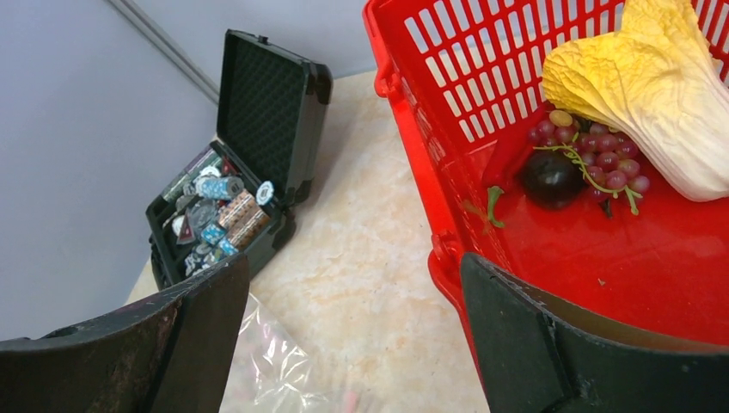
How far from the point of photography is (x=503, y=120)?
48.7cm

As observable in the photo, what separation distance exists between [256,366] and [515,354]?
1.567 ft

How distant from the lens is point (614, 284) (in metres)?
0.351

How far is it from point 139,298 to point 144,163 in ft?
0.975

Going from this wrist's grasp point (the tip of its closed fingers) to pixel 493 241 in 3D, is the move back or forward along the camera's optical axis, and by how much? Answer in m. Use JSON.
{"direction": "forward", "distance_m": 0.215}

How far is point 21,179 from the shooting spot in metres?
0.630

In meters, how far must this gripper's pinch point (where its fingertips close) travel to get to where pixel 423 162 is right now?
0.109

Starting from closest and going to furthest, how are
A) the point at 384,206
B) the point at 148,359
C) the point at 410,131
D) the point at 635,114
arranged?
1. the point at 148,359
2. the point at 410,131
3. the point at 635,114
4. the point at 384,206

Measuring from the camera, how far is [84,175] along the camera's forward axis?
710mm

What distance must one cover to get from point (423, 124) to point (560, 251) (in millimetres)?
215

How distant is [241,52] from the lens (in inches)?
26.74

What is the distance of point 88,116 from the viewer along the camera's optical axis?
717 millimetres

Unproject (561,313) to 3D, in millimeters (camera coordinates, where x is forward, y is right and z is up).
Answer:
(88, 47, -25)

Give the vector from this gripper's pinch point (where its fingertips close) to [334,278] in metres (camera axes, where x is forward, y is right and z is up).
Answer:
(0.366, -0.037, -0.075)

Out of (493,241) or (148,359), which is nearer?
(148,359)

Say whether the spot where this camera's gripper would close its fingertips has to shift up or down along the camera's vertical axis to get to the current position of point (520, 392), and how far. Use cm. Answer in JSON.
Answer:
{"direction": "down", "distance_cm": 2.6}

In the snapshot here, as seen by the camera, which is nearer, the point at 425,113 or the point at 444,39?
the point at 425,113

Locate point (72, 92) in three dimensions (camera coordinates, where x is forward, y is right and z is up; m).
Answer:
(0.695, -0.553, 0.220)

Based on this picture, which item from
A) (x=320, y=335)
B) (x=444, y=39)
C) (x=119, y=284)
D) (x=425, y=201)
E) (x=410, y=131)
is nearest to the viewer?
(x=425, y=201)

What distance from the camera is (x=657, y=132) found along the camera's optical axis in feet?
1.081

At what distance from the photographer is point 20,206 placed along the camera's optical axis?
24.78 inches

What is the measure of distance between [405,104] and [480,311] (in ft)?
0.609

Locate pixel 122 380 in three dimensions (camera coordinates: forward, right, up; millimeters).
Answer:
(69, -45, -32)

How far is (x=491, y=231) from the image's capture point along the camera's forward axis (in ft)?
1.296

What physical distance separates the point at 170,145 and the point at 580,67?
0.832 metres

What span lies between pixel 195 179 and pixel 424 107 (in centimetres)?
49.7

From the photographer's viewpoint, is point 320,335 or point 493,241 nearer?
point 493,241
